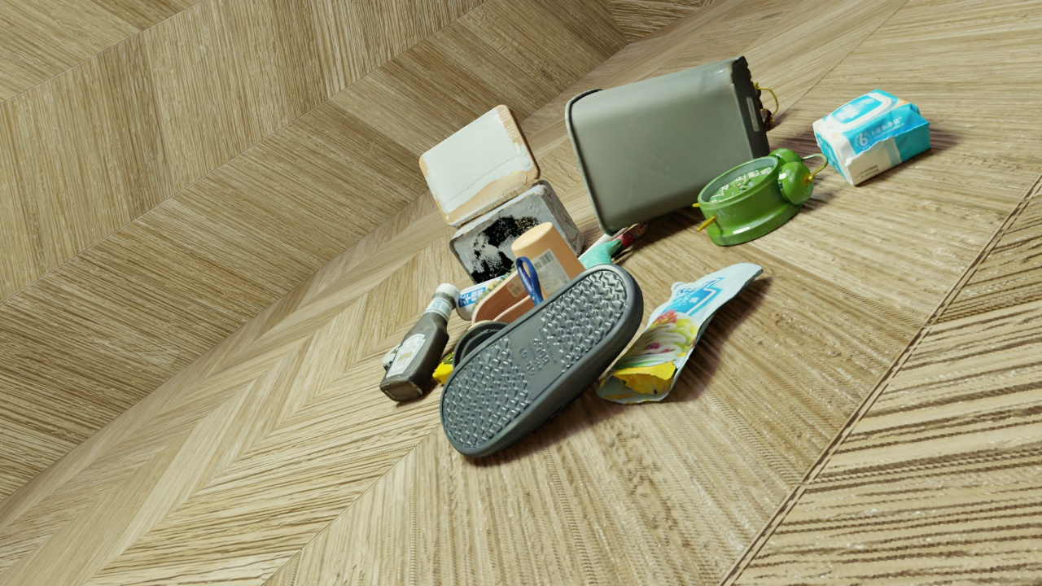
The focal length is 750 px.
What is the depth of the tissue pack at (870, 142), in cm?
83.4
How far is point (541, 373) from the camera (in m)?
0.707
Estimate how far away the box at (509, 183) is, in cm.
116.7
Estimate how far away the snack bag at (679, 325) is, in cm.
72.5
